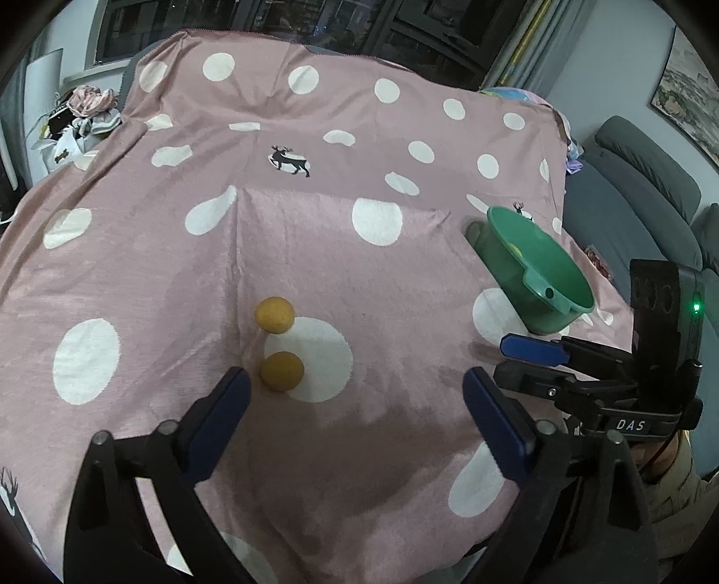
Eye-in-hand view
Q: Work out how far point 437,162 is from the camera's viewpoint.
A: Point 437,162 sits about 59.3 centimetres away.
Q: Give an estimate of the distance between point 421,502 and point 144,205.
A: 37.1 centimetres
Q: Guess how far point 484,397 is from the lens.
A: Looks like 8.9 centimetres.
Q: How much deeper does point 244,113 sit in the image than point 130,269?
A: I'd say 27.3 centimetres.
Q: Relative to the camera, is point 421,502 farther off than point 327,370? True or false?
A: False
